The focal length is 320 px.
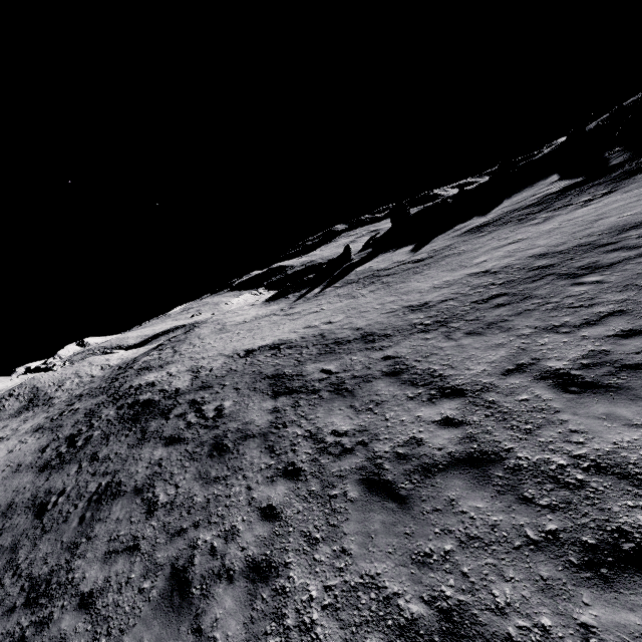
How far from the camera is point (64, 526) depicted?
927 cm

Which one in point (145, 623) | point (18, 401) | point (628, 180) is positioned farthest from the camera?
point (18, 401)

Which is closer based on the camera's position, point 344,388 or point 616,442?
point 616,442

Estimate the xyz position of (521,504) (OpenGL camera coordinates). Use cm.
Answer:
(280, -256, -448)

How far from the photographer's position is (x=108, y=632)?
223 inches

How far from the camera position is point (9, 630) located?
662 centimetres

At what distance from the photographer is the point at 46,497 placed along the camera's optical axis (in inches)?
444

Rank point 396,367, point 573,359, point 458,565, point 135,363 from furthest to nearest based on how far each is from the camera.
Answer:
point 135,363 → point 396,367 → point 573,359 → point 458,565

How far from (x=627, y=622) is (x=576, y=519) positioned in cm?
105

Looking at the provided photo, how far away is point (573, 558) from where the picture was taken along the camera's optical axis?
370 centimetres

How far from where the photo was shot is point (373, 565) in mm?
4699

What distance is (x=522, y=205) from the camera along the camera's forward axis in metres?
26.6

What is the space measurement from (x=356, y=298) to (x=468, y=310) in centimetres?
1088

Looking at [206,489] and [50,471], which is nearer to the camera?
[206,489]

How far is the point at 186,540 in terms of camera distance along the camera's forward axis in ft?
22.5

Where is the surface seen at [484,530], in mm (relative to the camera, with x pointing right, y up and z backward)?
(2240, -2873, -4410)

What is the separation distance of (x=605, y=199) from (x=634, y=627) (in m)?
21.0

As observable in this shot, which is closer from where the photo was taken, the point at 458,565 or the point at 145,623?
the point at 458,565

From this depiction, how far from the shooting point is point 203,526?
7.02 meters

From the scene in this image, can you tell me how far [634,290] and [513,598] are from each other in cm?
801

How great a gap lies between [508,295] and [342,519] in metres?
9.30

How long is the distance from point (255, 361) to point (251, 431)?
6660 millimetres

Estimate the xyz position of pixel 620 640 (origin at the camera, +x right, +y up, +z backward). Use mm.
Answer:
(2808, -2996, -3010)
